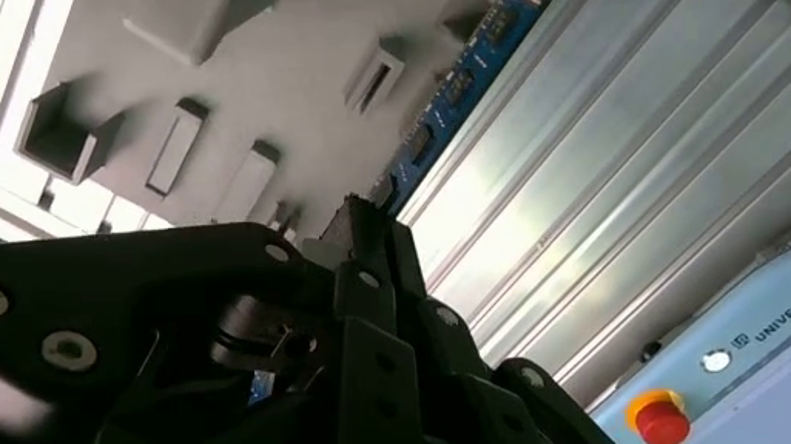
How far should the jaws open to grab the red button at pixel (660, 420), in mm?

Roughly 30 mm

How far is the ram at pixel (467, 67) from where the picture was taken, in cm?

Roughly 15.5 cm

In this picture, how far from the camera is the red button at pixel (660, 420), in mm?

Roughly 371 mm

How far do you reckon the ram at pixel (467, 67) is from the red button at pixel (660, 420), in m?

Roughly 0.306 m

